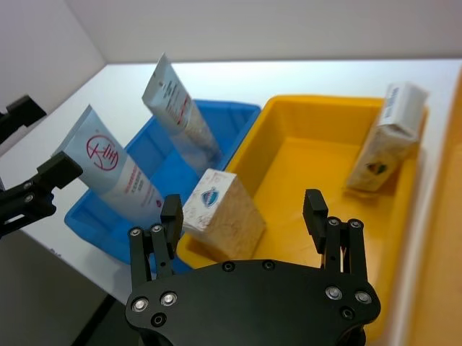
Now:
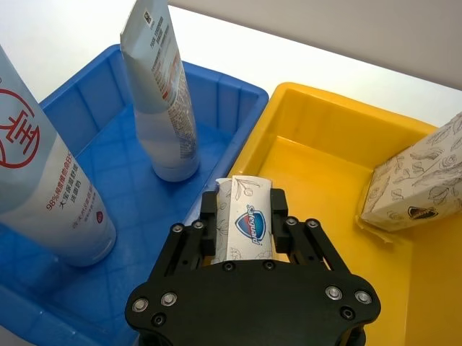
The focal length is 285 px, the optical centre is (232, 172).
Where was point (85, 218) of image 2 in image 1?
[148, 201]
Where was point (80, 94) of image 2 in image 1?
[149, 137]
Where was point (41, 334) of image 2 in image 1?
[127, 256]
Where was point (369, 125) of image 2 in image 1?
[341, 112]
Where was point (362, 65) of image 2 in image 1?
[366, 64]
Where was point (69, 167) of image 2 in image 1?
[136, 172]
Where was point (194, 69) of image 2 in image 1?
[212, 104]
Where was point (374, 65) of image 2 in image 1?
[378, 60]
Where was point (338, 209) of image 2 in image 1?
[332, 182]
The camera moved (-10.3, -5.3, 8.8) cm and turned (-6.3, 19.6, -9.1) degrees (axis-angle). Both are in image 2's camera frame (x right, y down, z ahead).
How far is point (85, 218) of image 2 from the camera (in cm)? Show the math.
Match in image 1: (148, 201)
Lens distortion: small
Corrected for the turn = (148, 201) rotated by (6.3, -19.6, 9.1) degrees = (24, 147)
Parallax in y = 147 − 218 = -71 px
Pixels from centre = 147 − 172 = -25 px
Depth = (focal length × move down − pixels from centre × move ahead) / parallax = (285 × (-5.3) − (-25) × 8.8) / (-71) = (-1510.5 − (-220)) / (-71) = -1290.5 / (-71) = 18.2 cm
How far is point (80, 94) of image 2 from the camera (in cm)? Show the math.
Match in image 1: (149, 137)
Lens distortion: small
Corrected for the turn = (149, 137) rotated by (6.3, -19.6, 9.1) degrees = (34, 71)
Parallax in x = 34 − 80 = -46 px
Pixels from centre = 34 − 232 = -198 px
Depth = (focal length × move right − pixels from centre × move ahead) / parallax = (285 × (-10.3) − (-198) × 8.8) / (-46) = (-2935.5 − (-1742.4)) / (-46) = -1193.1 / (-46) = 25.9 cm
